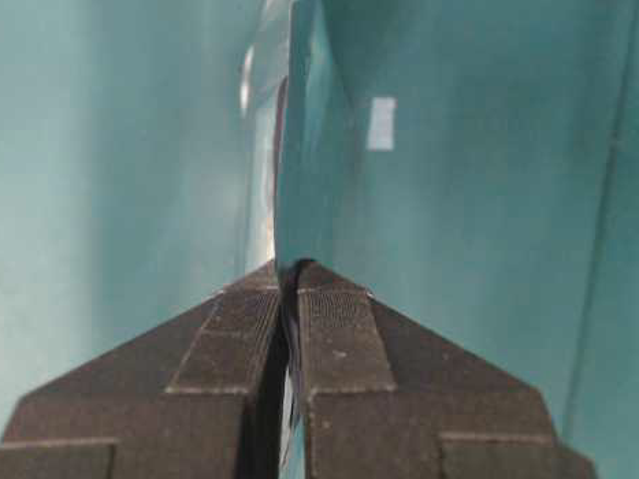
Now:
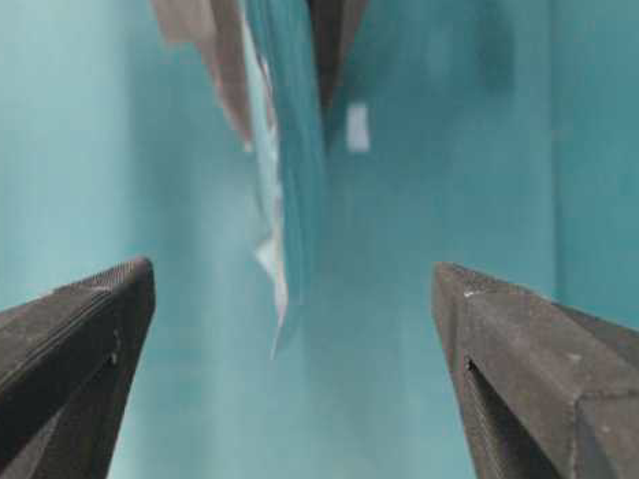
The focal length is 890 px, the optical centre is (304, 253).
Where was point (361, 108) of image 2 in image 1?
[389, 101]
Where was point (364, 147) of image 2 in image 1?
[388, 146]
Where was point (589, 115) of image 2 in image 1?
out of view
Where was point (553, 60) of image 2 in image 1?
[628, 60]
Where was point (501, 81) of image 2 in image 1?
[561, 80]
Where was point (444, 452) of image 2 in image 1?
hidden
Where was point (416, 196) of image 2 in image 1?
[439, 208]
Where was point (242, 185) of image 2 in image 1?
[235, 183]
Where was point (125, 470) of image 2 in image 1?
hidden
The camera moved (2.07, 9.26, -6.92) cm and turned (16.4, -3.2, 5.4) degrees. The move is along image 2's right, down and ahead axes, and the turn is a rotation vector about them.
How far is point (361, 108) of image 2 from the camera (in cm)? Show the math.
Same point in image 1: (389, 101)
Lens distortion: small
With the camera's turn undone = (389, 101) rotated by (-16.4, 3.2, -5.4) degrees = (436, 348)
Shift in y = 348 − 108 = 240 px
Pixels from centre = 348 − 253 = 95 px
Depth = (focal length × move down − pixels from centre × move ahead) ÷ shift = (890 × 9.26 − 95 × (-6.92)) ÷ 240 = (8241.4 − (-657.4)) ÷ 240 = 8898.8 ÷ 240 = 37.1 cm
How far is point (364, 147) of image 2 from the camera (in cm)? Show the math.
Same point in image 1: (388, 146)
Lens distortion: small
With the camera's turn undone = (388, 146) rotated by (-16.4, 3.2, -5.4) degrees = (441, 392)
Shift in y = 392 − 147 = 245 px
Pixels from centre = 392 − 253 = 139 px
Depth = (focal length × move down − pixels from centre × move ahead) ÷ shift = (890 × 9.26 − 139 × (-6.92)) ÷ 245 = (8241.4 − (-961.88)) ÷ 245 = 9203.28 ÷ 245 = 37.6 cm
